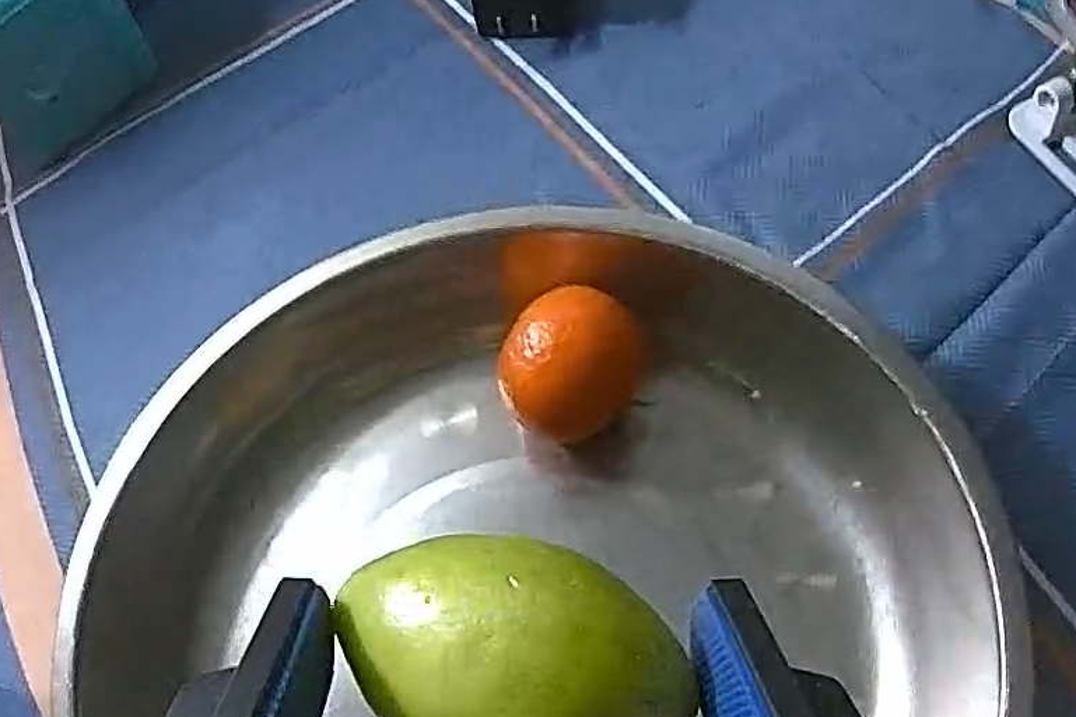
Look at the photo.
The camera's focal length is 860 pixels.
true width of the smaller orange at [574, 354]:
3.9 centimeters.
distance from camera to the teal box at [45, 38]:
29.0 centimeters.
